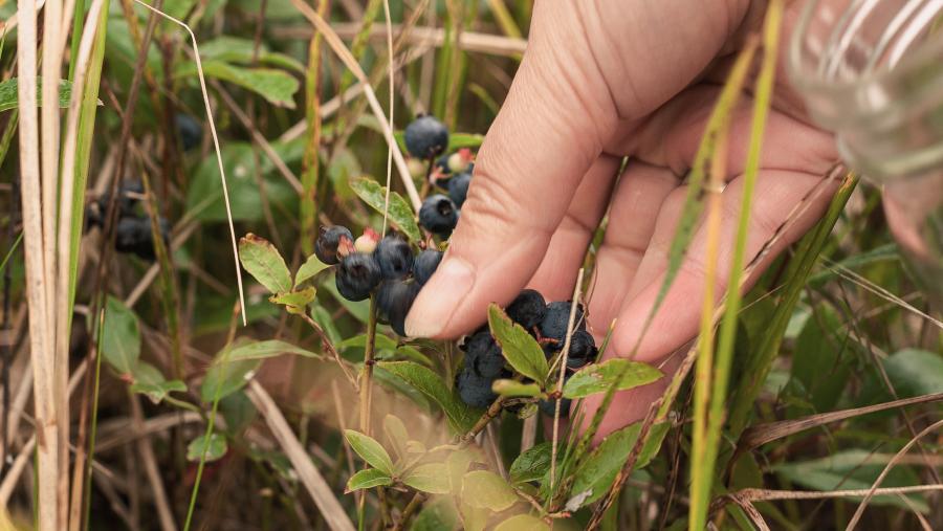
In this picture, how far from the camera is the point at [479, 196]?
284 millimeters
is the camera less than 400 millimeters away from the blueberry at [396, 302]
Yes
Work out how far the point at [864, 106] is from the camera's viewpoint.
200 millimeters
How far apart, point to point, are the blueberry at [396, 302] and the point at [565, 123]?
57 millimeters
camera to the point at [565, 123] distance pls
291 millimeters
